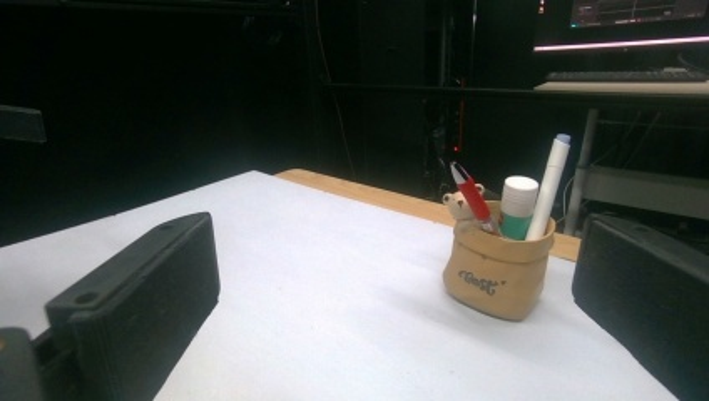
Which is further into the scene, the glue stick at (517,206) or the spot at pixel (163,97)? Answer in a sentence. As for the glue stick at (517,206) and the spot at pixel (163,97), the farther away is the spot at pixel (163,97).
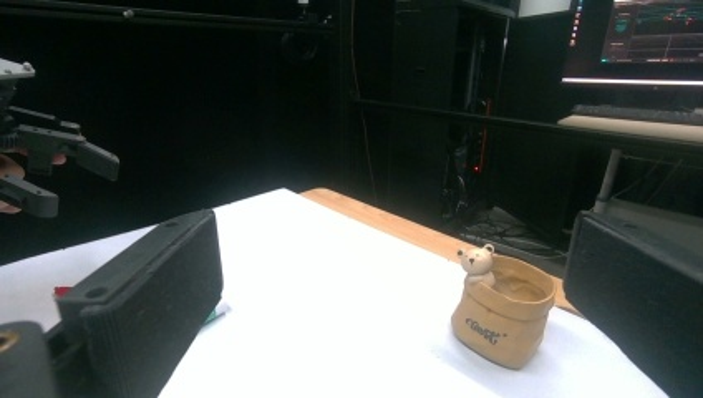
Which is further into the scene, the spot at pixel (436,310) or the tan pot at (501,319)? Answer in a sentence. As for the spot at pixel (436,310) and the tan pot at (501,319), the farther away is the spot at pixel (436,310).
